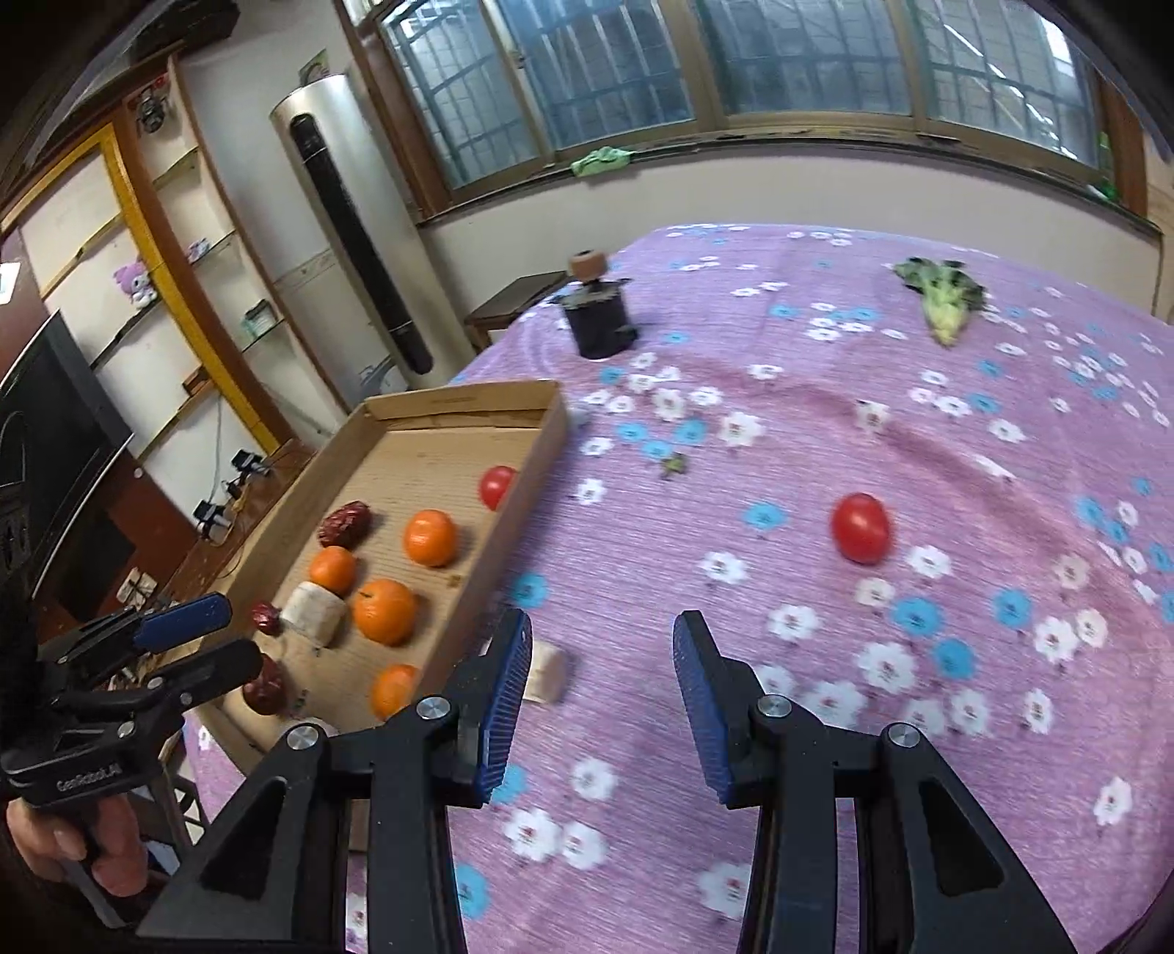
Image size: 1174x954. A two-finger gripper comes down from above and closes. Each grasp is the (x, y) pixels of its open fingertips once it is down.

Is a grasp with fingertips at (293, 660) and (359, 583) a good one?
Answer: Yes

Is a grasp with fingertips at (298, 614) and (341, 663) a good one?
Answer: Yes

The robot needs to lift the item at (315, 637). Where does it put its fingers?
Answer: [[309, 671], [340, 582]]

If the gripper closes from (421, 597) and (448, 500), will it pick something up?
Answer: No

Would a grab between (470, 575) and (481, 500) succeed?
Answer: No

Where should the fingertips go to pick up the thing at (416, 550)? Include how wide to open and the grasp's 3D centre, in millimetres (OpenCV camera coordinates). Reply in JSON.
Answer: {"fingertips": [[401, 577], [470, 516]], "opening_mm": 56, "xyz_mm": [-98, 24, 258]}

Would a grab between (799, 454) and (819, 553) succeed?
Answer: No

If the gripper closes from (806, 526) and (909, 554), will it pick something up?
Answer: Yes

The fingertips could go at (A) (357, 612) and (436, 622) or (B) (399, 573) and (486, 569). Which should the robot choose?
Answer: A

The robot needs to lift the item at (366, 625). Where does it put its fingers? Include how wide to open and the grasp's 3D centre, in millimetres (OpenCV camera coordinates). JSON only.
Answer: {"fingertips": [[362, 658], [424, 578]], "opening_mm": 59, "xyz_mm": [-114, 63, 228]}

